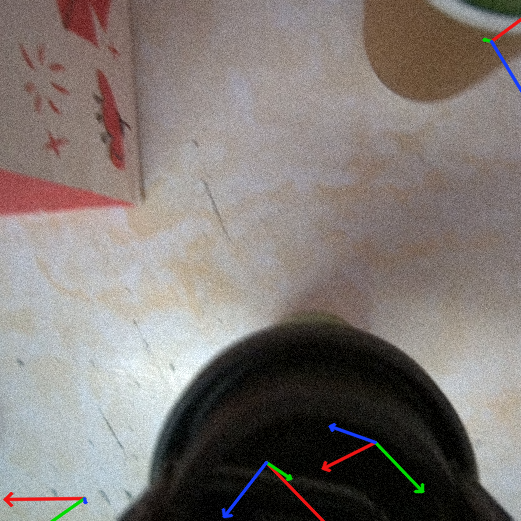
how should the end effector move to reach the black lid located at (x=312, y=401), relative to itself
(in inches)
right by 0.1 in, up by 1.2 in and back by 0.1 in
